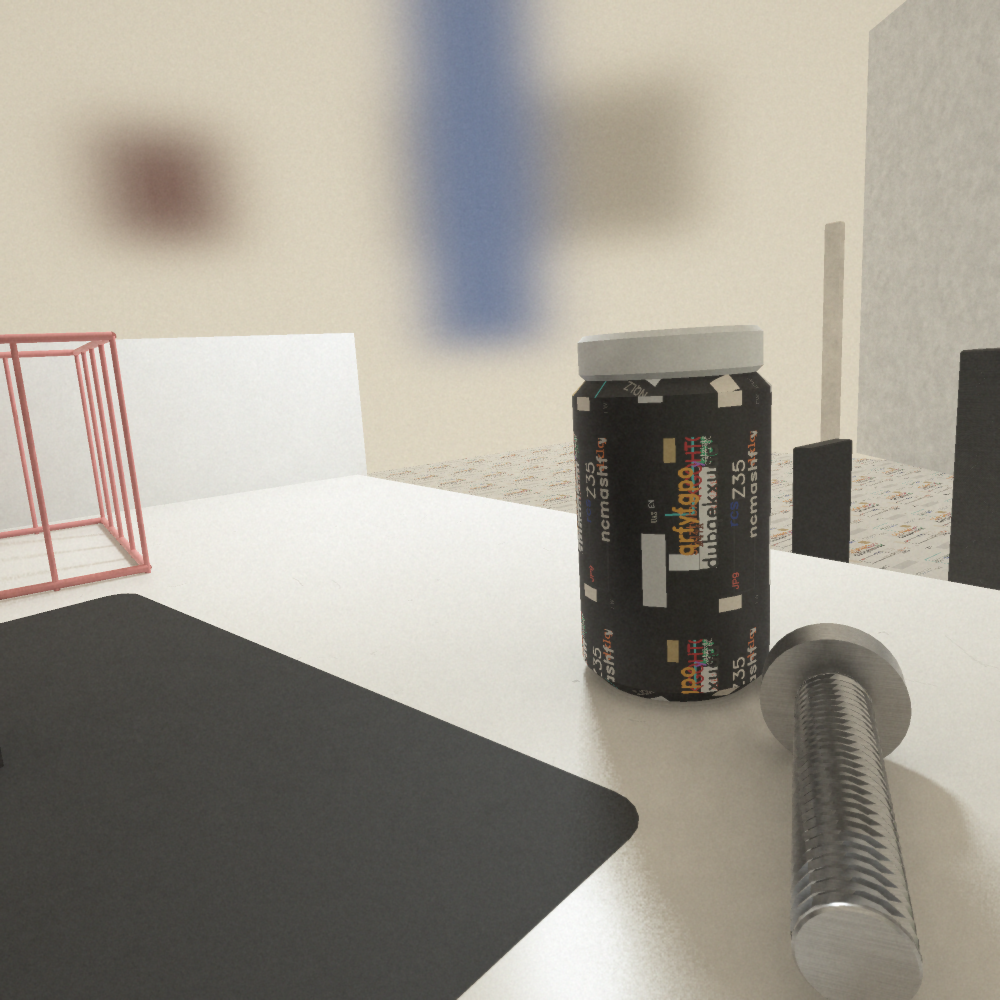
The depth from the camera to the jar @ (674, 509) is 231 mm.
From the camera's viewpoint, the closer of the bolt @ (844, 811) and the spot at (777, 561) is the bolt @ (844, 811).
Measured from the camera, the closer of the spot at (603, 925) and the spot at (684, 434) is the spot at (603, 925).
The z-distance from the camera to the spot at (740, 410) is 228 mm.
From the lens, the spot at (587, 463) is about 248 mm away.
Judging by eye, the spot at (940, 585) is 349 mm from the camera.
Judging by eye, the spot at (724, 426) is 227 mm from the camera.
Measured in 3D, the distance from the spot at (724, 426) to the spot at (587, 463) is 46 mm.
